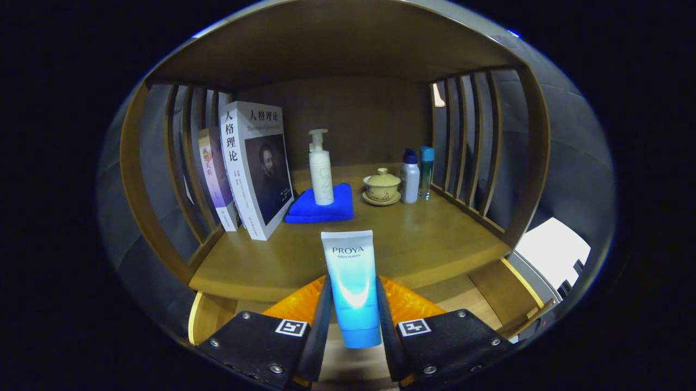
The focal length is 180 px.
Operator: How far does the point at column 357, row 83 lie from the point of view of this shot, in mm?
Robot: 353 mm
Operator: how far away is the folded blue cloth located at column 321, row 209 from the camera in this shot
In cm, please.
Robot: 34 cm
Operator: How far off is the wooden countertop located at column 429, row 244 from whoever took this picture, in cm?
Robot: 26 cm
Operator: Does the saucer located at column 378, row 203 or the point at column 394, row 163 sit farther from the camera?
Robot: the point at column 394, row 163
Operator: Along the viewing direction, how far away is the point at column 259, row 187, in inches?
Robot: 10 in
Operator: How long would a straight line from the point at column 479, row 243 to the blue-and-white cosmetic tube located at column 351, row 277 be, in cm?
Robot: 25 cm
